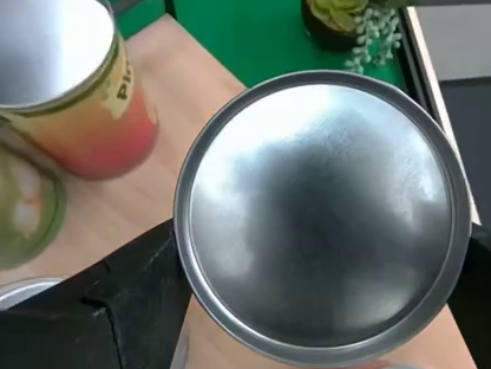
- the silver-topped can at (319,212) - width (cm): 6.7
- the yellow-and-red can at (31,63) depth (cm): 15.0
- the silver-topped can at (319,212) z-depth (cm): 9.0
